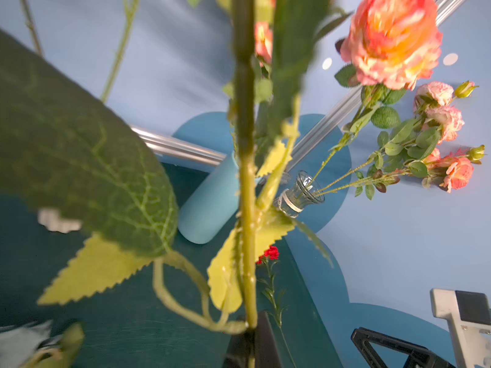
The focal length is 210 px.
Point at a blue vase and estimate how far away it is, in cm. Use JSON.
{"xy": [210, 206], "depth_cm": 39.1}
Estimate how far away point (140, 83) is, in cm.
38.5
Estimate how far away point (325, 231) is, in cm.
65.4
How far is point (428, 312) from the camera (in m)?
0.464
